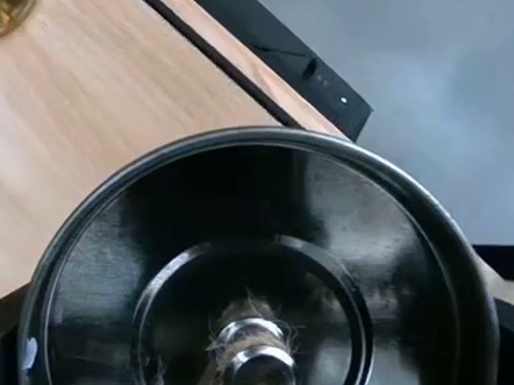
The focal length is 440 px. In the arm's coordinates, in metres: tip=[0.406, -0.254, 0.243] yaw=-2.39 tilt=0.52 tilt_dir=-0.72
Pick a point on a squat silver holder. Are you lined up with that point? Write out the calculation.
Squat silver holder: pixel (256, 291)
Where the gripper would land: (247, 281)
Error right in the image ≈ 0.000 m
Error up in the image ≈ 0.000 m
Image right, in the arm's axes = (cos(yaw), sin(yaw)) = (cos(-2.39), sin(-2.39)) = (-0.731, -0.683)
Image up, in the arm's axes = (-sin(yaw), cos(yaw)) = (0.683, -0.731)
Move = error right · image right + error up · image up = 0.000 · (-0.731, -0.683) + 0.000 · (0.683, -0.731) = (0.000, 0.000) m
Goal = tip + move = (0.406, -0.254) + (0.000, 0.000) = (0.406, -0.254) m
Distance to move = √(0.000² + 0.000²) = 0.000 m
Lined up (within 0.02 m)? 0.000 < 0.02, so yes
